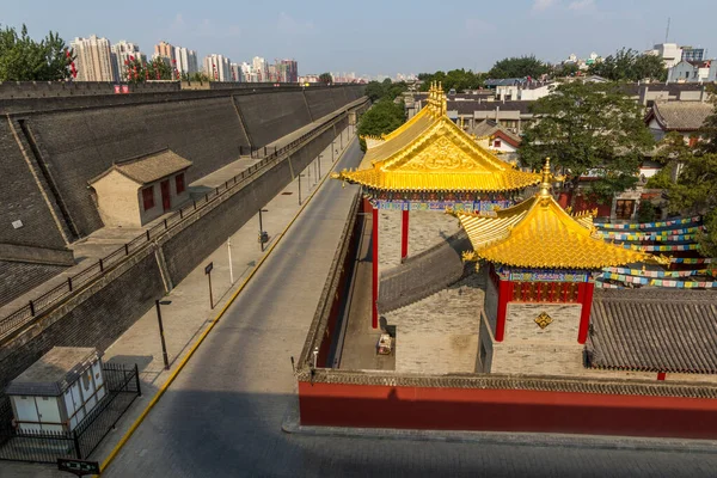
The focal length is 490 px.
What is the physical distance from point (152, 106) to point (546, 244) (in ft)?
111

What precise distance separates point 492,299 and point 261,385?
29.1ft

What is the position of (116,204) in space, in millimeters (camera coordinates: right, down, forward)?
(-13430, -1890, 27406)

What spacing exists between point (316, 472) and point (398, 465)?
7.63ft

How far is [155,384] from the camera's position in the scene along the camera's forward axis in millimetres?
18062

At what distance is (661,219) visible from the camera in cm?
3662

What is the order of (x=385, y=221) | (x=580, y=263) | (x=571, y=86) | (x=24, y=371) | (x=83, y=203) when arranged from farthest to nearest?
(x=571, y=86) > (x=83, y=203) > (x=385, y=221) > (x=24, y=371) > (x=580, y=263)

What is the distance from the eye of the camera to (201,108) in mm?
47969

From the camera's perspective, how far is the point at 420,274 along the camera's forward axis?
19.0 m

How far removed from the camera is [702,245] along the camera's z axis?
78.5ft

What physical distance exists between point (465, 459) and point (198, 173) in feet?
115

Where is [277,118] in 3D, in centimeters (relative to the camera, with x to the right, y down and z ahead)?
(-1191, -1774, 7294)

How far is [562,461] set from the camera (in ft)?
45.9

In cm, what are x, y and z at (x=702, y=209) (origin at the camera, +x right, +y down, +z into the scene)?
(2114, -180, 3039)

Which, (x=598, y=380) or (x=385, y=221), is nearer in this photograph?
(x=598, y=380)

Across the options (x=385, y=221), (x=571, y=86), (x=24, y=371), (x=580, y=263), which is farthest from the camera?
(x=571, y=86)

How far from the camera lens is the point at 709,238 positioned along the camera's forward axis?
23875 millimetres

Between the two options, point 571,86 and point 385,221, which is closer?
point 385,221

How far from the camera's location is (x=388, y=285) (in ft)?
63.9

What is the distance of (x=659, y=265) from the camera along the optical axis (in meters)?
31.2

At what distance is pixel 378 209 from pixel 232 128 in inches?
1479

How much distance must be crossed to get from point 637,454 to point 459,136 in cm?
1246

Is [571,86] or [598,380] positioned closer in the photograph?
[598,380]
